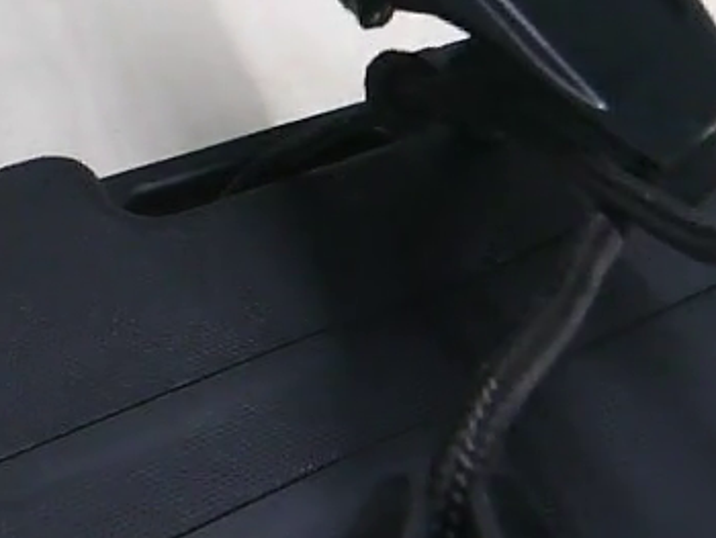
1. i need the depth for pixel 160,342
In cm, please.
About 27.0 cm from the camera.
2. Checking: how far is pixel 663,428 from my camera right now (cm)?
It's about 25.8 cm away.
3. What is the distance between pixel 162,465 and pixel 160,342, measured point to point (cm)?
Just about 3.8 cm.
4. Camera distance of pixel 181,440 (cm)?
Approximately 25.0 cm.
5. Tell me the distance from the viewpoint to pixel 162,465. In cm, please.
It's roughly 24.5 cm from the lens.
